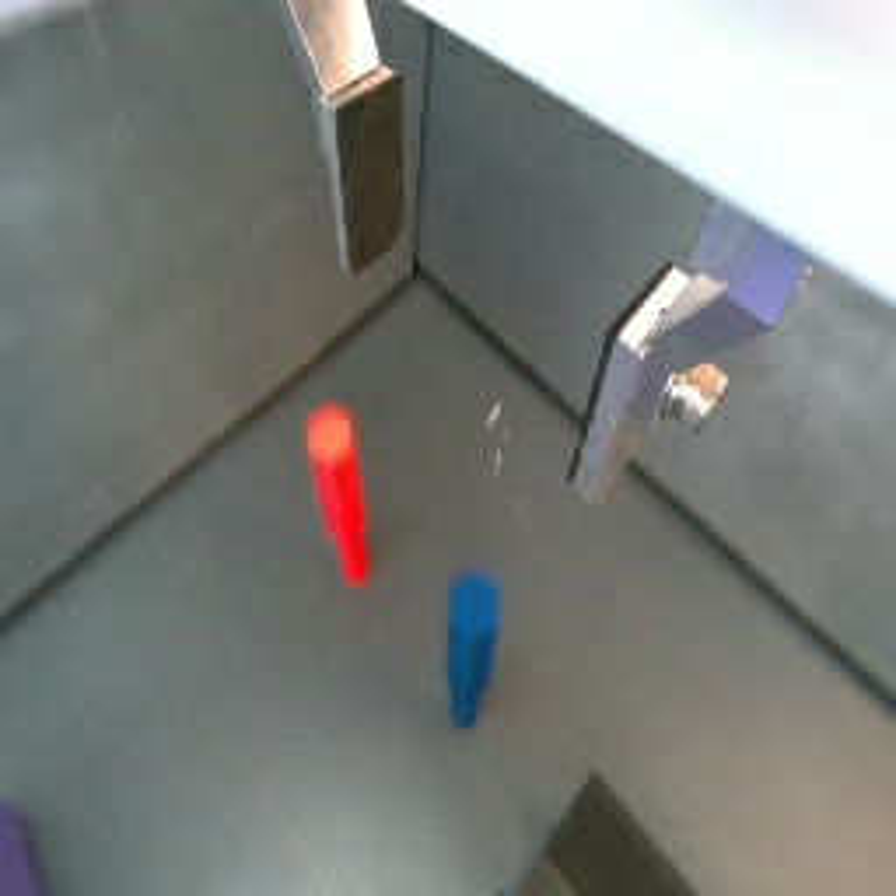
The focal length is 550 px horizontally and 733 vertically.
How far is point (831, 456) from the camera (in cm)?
30.3
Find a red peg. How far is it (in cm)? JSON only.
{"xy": [327, 432], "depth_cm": 25.1}
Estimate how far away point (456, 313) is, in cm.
43.2
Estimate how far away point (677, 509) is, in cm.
34.9
